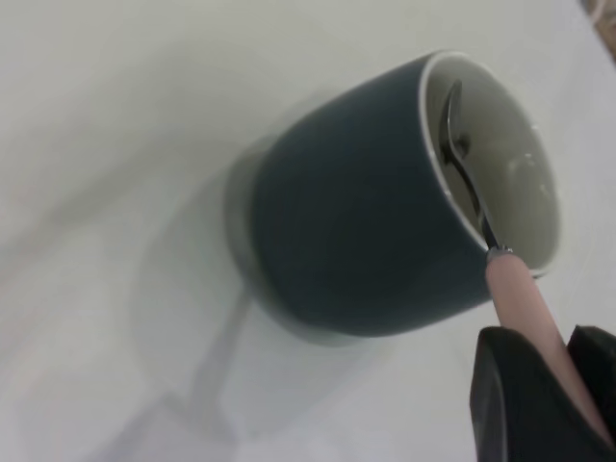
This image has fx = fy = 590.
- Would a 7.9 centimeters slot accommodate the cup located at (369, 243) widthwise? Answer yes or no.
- no
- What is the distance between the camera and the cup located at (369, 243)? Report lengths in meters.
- 0.183 meters
